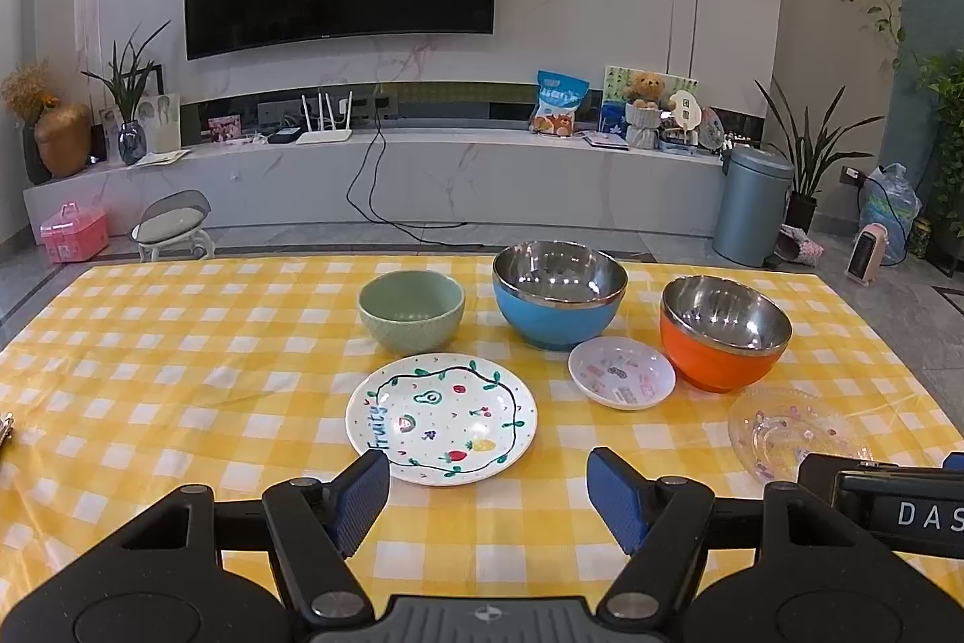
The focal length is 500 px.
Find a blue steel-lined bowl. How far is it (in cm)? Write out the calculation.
Position in the image: (557, 304)
Endpoints: (493, 290), (621, 301)
Size in the image = √((621 - 493)² + (301 - 290)²) = 128 px
Real size ≈ 10.8 cm
Distance = focal length × real size / size in the image = 500 × 10.8 / 128 = 42.2 cm
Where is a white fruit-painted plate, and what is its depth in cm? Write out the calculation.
Position in the image: (441, 419)
Endpoints: (344, 419), (537, 419)
Size in the image = 537 - 344 = 193 px
Real size ≈ 14.1 cm
Distance = focal length × real size / size in the image = 500 × 14.1 / 193 = 36.5 cm
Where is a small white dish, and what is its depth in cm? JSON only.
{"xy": [621, 373], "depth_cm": 42.4}
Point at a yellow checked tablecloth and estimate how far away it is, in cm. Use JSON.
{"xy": [169, 361], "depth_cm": 41.2}
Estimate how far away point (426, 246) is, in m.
1.544
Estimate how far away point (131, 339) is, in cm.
43.8
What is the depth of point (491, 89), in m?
1.658
